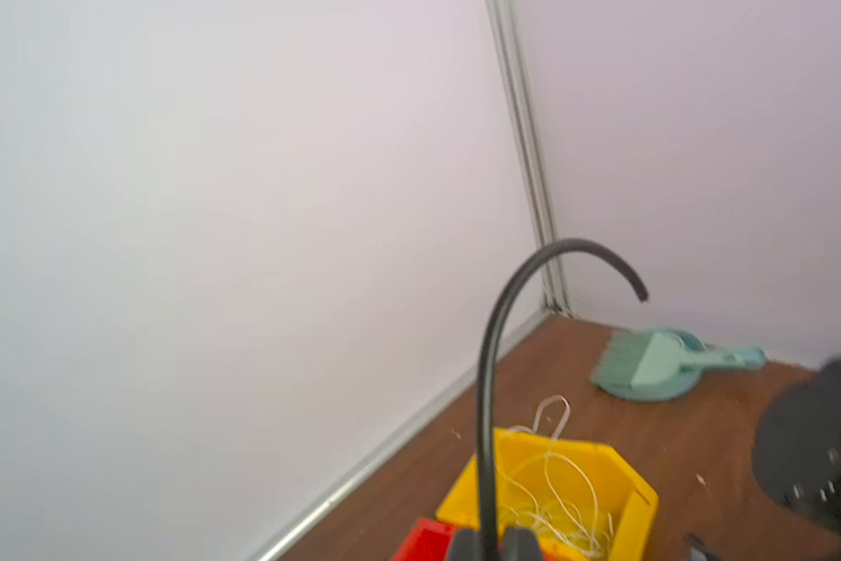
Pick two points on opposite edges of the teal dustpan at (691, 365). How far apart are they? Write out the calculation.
Physical size ≈ 20.3 cm
Edge pixels: (597, 365), (762, 365)
Size in pixels = 762 - 597 = 165 px
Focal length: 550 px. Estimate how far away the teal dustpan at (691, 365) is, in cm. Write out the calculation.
Distance = focal length · physical size / size in pixels = 550 · 20.3 / 165 = 67.7 cm
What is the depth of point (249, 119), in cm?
59.8
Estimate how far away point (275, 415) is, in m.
0.658
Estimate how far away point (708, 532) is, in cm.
51.8
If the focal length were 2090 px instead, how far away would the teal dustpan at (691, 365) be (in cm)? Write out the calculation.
Distance = focal length · physical size / size in pixels = 2090 · 20.3 / 165 = 257.1 cm
